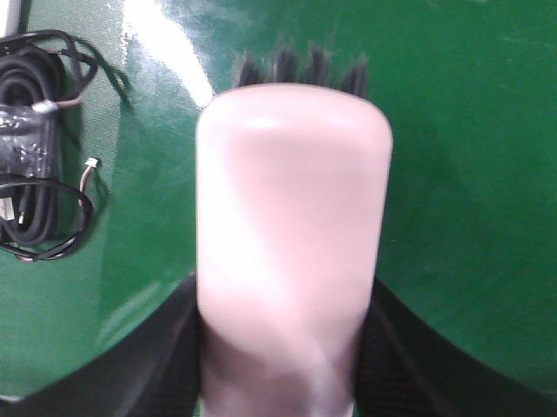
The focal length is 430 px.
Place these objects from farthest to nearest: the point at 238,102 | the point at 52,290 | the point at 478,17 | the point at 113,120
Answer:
the point at 52,290 → the point at 113,120 → the point at 478,17 → the point at 238,102

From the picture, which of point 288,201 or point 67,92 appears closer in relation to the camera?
point 288,201

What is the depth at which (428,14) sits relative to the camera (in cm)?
21.4

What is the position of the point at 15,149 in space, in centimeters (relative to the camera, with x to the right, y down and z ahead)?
(-13.3, -2.3, 21.9)

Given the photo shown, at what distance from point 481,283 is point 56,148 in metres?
0.245

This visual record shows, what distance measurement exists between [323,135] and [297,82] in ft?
0.138

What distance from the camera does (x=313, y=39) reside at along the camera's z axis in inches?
8.68

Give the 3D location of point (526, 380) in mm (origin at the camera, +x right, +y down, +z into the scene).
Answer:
(149, 112, 261)

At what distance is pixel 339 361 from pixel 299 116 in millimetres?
59

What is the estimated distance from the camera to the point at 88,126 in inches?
9.41

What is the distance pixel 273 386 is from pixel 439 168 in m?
0.167

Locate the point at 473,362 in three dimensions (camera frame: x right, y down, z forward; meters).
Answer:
(0.035, 0.030, 0.078)

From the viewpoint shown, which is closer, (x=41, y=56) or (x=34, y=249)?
(x=41, y=56)

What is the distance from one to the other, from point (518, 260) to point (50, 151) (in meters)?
0.259

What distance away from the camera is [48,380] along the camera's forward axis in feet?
0.921

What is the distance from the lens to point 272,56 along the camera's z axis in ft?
0.734

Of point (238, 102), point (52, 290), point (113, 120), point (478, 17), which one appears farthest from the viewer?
point (52, 290)

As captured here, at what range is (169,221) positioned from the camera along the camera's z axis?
25.0 centimetres

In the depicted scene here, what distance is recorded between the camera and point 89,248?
258mm

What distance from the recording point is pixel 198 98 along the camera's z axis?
0.230m

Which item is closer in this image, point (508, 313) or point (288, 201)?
point (288, 201)

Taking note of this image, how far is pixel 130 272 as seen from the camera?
10.21 inches

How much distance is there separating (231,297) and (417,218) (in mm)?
168
